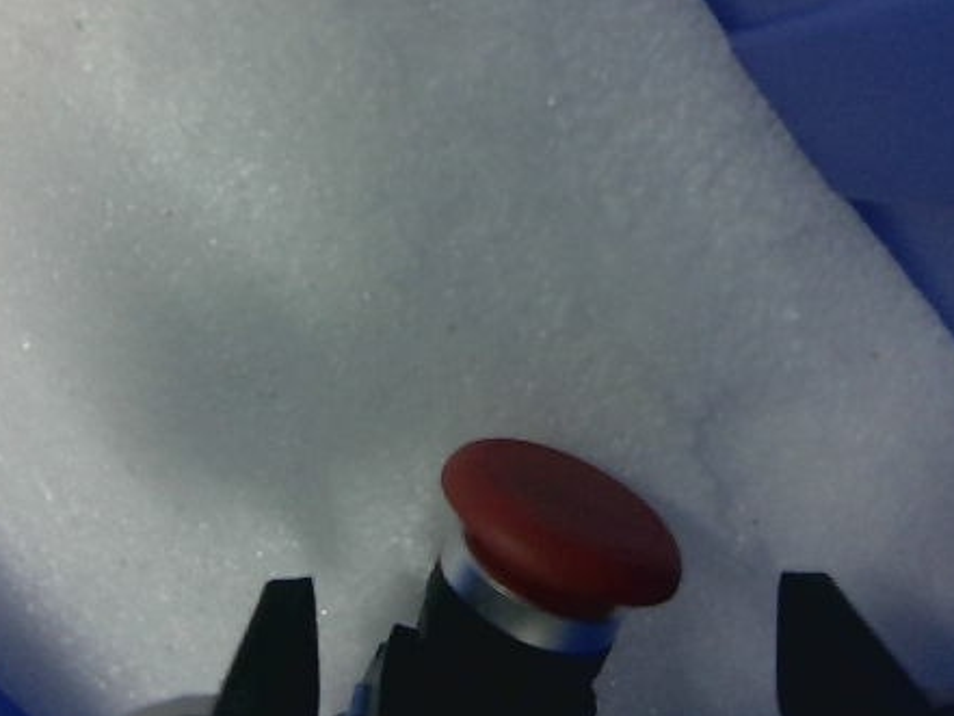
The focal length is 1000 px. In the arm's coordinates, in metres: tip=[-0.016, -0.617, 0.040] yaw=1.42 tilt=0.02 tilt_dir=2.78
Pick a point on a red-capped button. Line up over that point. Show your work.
Red-capped button: pixel (561, 533)
Spot straight below the gripper: (542, 620)
Offset right in the picture ≈ 0.001 m
Offset up in the picture ≈ 0.020 m
Picture right, in the arm's axes = (cos(yaw), sin(yaw)) = (cos(1.42), sin(1.42)) = (0.150, 0.989)
Picture up, in the arm's axes = (-sin(yaw), cos(yaw)) = (-0.989, 0.150)
Move = offset right · picture right + offset up · picture up = 0.001 · (0.150, 0.989) + 0.020 · (-0.989, 0.150) = (-0.020, 0.004) m
Target = tip + move = (-0.016, -0.617) + (-0.020, 0.004) = (-0.036, -0.613) m
Length of the move = √((-0.020)² + 0.004²) = 0.02040 m
Lined up already (within 0.02 m)? 0.02040 ≥ 0.02, so no
